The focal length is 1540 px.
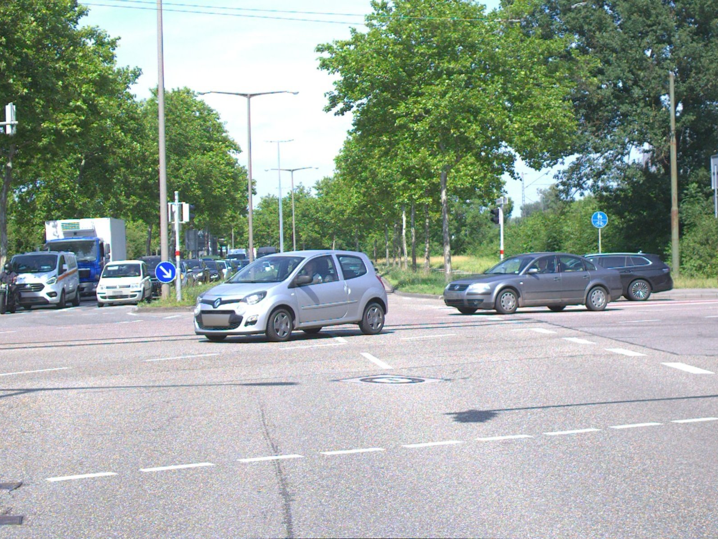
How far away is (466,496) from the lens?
920cm

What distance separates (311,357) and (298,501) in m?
11.8

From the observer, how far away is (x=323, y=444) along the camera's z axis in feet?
37.9

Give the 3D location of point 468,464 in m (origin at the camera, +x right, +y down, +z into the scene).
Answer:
(0.75, 1.33, 10.56)

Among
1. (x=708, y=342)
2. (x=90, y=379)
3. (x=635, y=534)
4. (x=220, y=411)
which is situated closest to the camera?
(x=635, y=534)

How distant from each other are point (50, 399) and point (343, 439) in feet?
14.5

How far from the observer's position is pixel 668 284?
46.2m

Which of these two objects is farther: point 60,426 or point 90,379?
point 90,379

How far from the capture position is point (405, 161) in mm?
76499

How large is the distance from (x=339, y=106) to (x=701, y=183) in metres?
17.2

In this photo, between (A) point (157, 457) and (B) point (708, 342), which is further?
(B) point (708, 342)

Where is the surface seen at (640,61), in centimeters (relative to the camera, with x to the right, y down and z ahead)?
(1155, -848, 6308)

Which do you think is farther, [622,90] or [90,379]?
[622,90]

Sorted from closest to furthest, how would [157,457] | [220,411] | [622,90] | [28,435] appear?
[157,457], [28,435], [220,411], [622,90]

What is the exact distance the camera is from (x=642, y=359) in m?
20.0

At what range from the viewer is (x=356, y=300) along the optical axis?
26.0m

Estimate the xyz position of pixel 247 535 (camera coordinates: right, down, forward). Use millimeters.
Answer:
(-589, 1389, 8096)

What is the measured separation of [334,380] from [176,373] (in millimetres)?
2276

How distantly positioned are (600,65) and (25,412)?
156 ft

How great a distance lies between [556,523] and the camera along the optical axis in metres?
8.36

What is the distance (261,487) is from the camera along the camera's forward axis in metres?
9.48

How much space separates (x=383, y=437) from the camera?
12028mm

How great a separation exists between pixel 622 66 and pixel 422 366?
4594cm
